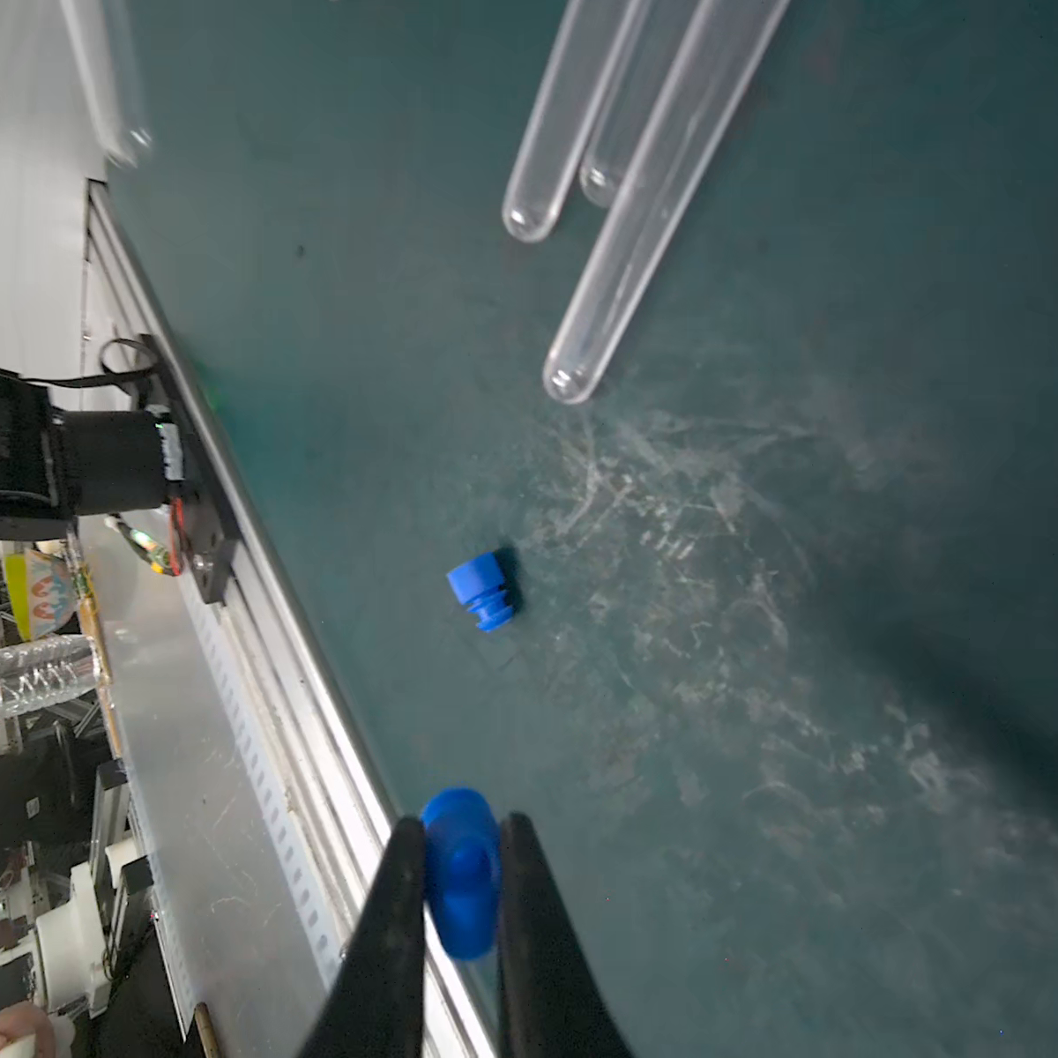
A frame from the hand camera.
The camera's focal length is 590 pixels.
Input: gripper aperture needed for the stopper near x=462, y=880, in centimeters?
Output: I'd estimate 1.1 centimetres.
